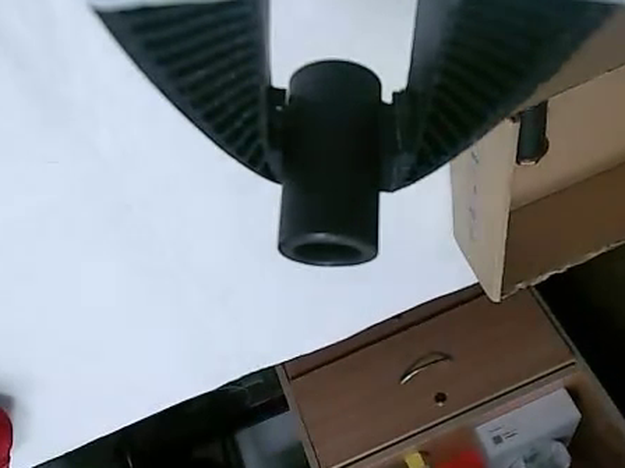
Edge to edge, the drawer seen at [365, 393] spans seven inches.
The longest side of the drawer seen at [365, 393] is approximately twenty inches.
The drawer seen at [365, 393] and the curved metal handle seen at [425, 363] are five inches apart.
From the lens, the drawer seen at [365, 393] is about forty-six inches away.
